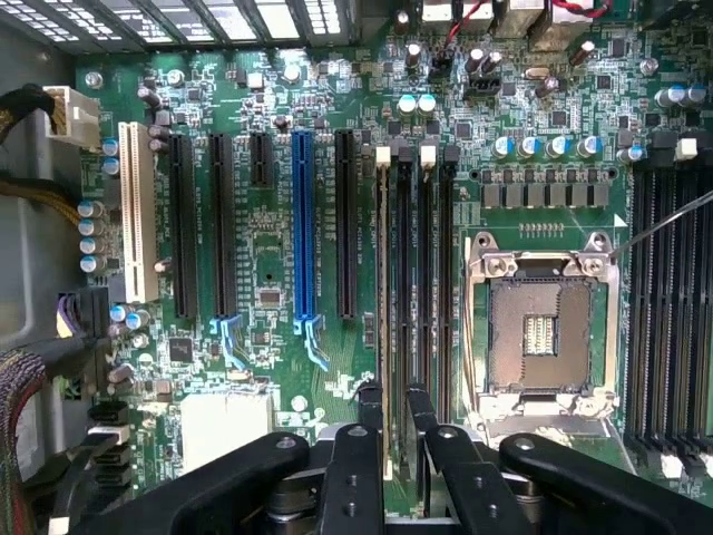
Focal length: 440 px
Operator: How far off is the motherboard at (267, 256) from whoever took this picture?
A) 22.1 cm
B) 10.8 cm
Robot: A) 22.1 cm
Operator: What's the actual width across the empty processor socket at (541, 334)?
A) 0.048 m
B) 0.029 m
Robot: A) 0.048 m
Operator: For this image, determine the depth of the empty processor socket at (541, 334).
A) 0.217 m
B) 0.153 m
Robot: A) 0.217 m
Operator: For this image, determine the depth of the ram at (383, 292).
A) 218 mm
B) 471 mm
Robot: A) 218 mm
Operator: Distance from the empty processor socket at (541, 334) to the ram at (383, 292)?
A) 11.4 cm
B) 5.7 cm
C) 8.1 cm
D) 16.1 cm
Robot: C) 8.1 cm
